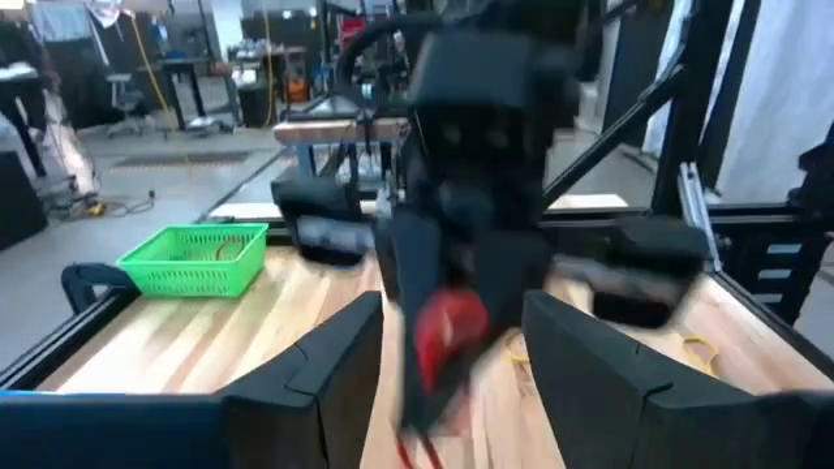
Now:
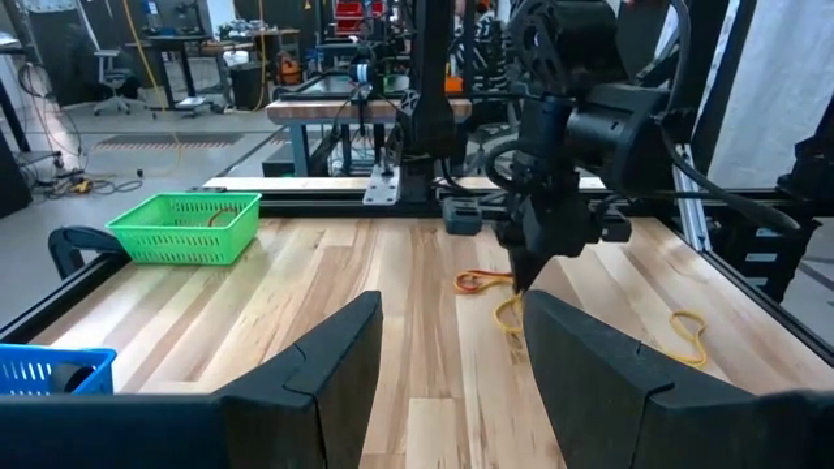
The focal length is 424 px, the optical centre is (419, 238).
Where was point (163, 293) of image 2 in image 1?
[174, 326]
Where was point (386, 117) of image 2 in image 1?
[392, 136]
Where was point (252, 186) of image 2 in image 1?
[259, 215]
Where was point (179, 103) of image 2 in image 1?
[189, 124]
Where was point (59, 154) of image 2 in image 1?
[74, 177]
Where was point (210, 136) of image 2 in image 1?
[220, 155]
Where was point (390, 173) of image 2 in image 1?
[395, 197]
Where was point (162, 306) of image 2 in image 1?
[173, 340]
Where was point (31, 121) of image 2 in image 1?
[47, 146]
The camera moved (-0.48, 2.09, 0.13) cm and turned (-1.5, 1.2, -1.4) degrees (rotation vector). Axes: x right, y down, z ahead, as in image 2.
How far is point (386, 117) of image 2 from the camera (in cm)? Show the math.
Match in image 1: (392, 136)
Lens distortion: small
Without the rotation = (392, 136) rotated by (1.5, -1.2, 1.4) degrees = (386, 123)
Parallax in y = 123 - 117 = 6 px, too small to triangulate
Depth ≈ 157.1 cm
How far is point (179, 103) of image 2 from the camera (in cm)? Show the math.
Match in image 1: (189, 124)
Lens distortion: small
Without the rotation = (189, 124) rotated by (1.5, -1.2, 1.4) degrees = (179, 105)
Parallax in y = 105 - 103 = 2 px, too small to triangulate
Depth ≈ 524.1 cm
